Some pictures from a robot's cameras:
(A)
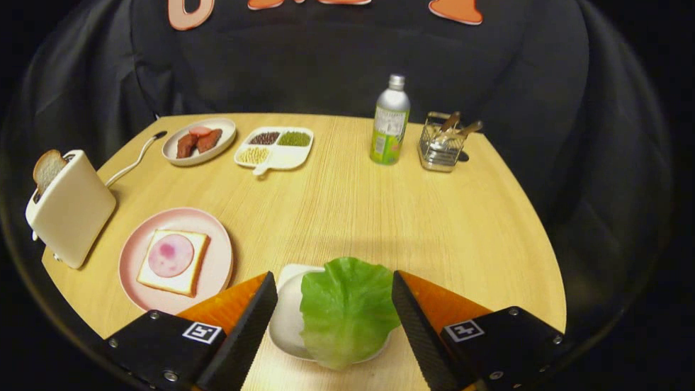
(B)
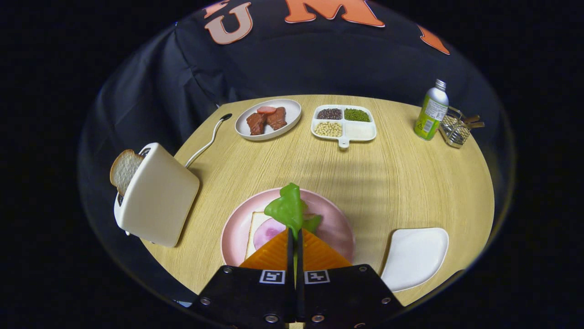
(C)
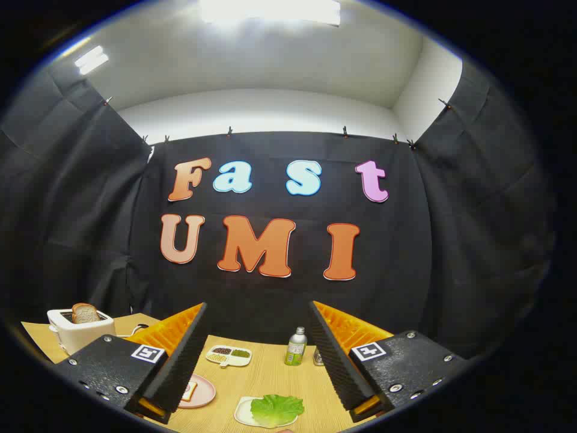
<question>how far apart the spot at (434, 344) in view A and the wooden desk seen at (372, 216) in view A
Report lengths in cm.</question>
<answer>about 29.3 cm</answer>
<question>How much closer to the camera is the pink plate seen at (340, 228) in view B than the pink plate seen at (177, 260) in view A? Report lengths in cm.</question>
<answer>4.4 cm</answer>
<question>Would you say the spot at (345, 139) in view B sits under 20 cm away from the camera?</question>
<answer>no</answer>
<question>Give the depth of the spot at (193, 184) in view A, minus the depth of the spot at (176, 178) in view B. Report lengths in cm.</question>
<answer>16.1 cm</answer>
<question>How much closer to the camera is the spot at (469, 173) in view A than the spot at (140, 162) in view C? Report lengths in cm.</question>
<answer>74.1 cm</answer>
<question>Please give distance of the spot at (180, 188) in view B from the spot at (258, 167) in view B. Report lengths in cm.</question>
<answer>about 18.8 cm</answer>
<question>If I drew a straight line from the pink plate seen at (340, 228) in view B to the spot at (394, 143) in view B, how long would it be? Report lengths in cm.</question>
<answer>about 25.6 cm</answer>
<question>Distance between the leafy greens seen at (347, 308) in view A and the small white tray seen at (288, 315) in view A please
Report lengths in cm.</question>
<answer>about 10.6 cm</answer>
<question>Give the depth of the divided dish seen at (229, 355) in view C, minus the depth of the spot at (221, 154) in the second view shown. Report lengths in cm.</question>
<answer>13.1 cm</answer>
